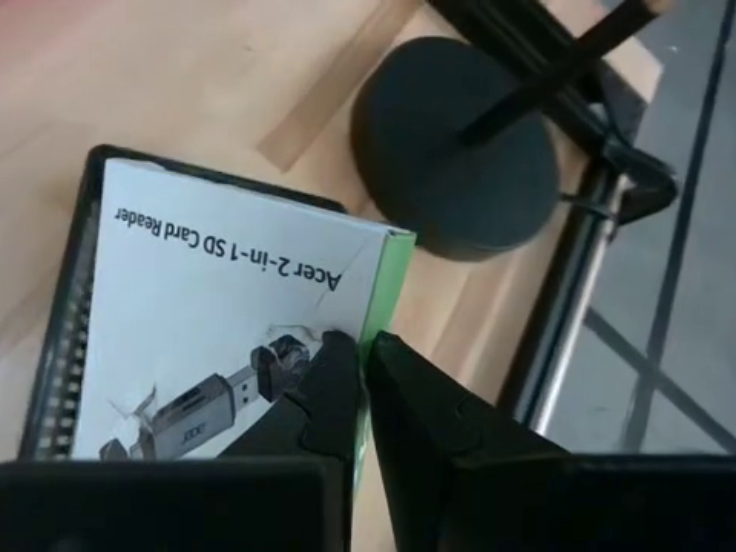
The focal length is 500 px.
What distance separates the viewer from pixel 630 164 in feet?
1.34

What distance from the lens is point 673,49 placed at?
243.2 centimetres

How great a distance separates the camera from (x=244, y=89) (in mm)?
286

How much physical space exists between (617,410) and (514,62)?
1.50 meters

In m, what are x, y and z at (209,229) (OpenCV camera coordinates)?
(-0.036, -0.011, 0.112)

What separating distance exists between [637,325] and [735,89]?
1.63 m

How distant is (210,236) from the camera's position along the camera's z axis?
11.2cm

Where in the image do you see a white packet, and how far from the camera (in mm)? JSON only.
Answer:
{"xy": [220, 345], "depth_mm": 114}

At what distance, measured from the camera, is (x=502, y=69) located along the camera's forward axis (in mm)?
361

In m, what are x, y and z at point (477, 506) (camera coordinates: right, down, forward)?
(0.011, 0.024, 0.053)

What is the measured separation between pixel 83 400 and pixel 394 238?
0.10 meters

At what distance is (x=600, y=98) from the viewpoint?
42.4cm

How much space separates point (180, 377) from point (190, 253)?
31 millimetres

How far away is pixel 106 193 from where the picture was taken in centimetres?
11.9

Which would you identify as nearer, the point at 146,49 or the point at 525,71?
the point at 146,49

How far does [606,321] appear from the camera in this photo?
170.2cm

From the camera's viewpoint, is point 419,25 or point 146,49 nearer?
point 146,49

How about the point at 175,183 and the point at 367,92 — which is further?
the point at 367,92
